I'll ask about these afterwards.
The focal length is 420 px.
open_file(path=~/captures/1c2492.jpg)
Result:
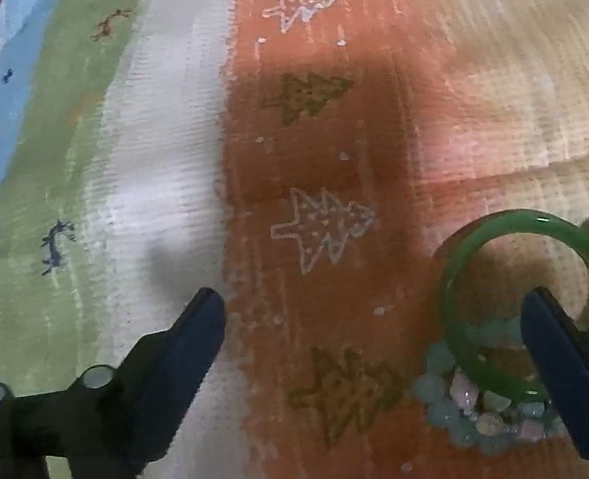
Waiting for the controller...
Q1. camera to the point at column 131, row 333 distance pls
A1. 17.7 cm

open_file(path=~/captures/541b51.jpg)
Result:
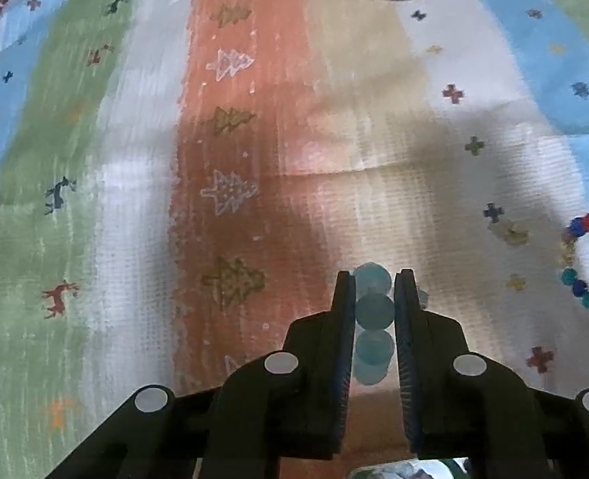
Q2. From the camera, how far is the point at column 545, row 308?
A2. 25.1 cm

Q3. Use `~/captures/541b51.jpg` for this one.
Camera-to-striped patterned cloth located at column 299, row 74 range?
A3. 33.7 cm

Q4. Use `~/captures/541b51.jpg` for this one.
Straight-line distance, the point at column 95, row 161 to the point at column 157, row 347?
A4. 15.5 cm

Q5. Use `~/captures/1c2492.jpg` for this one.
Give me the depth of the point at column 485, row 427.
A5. 12.8 cm

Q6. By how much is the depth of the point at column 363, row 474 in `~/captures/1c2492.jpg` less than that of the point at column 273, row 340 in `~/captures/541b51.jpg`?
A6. 11.9 cm

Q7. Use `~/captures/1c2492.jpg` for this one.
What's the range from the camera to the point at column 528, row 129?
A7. 15.2 cm

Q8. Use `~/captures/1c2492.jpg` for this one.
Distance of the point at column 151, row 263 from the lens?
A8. 18.2 cm

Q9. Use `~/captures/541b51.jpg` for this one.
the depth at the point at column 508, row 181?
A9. 28.8 cm

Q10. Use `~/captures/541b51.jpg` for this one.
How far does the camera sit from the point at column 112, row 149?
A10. 31.0 cm

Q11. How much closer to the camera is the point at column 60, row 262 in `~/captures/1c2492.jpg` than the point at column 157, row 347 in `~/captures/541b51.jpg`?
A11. 5.5 cm

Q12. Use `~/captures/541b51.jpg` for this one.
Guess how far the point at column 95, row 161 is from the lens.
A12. 30.6 cm

